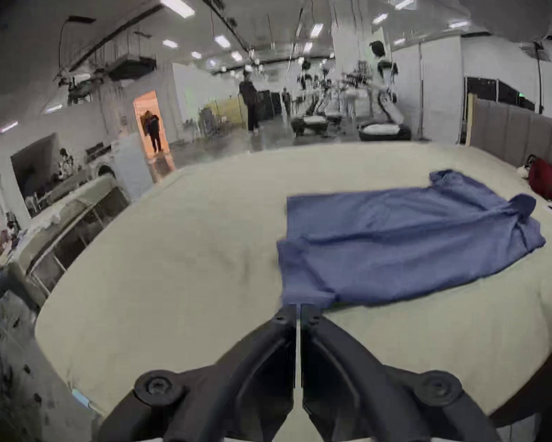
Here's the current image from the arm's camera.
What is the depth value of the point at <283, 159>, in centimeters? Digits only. 84.6
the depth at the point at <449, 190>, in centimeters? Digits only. 38.4
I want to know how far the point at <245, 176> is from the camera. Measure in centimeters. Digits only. 73.7
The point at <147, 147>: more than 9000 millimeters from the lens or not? no
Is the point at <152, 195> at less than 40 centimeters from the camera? no
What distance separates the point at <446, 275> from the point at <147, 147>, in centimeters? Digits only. 835.2
